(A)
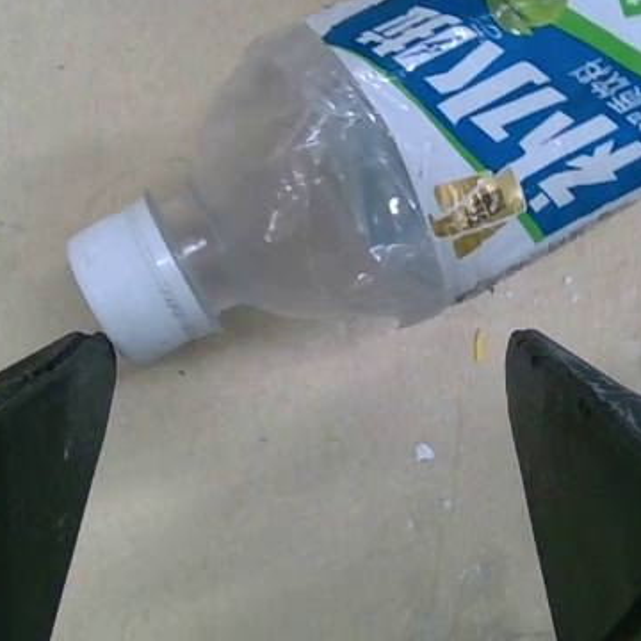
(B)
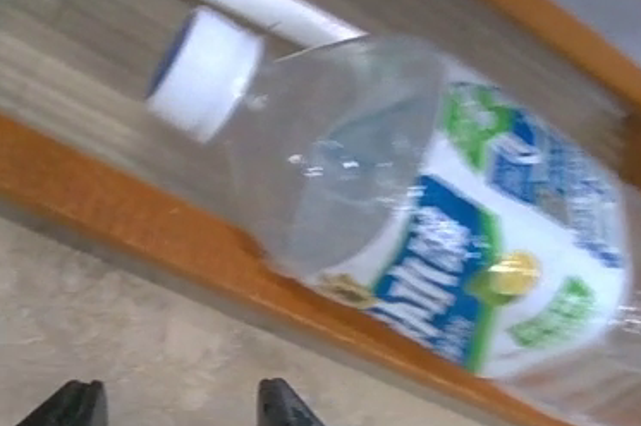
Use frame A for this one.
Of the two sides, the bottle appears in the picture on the right.
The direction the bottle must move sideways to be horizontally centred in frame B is left.
